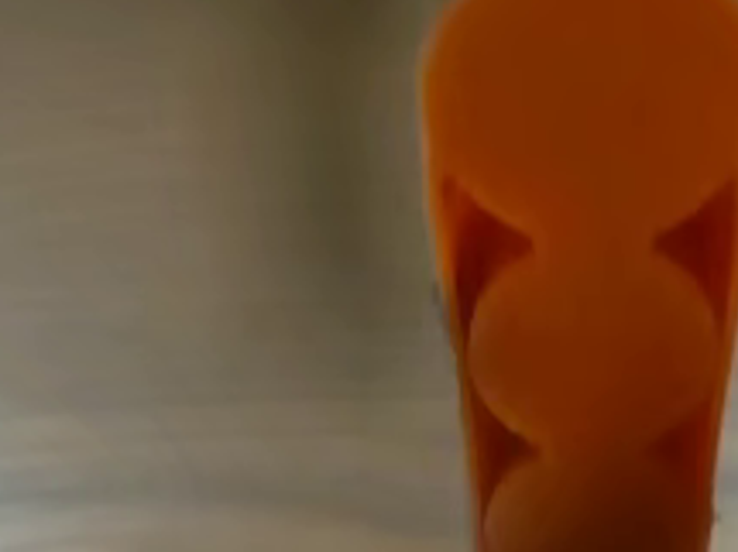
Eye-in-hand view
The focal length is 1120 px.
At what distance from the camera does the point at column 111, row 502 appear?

Estimated at 0.192 m.

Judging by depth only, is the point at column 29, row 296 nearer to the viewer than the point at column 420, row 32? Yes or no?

No.

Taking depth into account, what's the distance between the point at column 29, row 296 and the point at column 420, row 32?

0.074 m

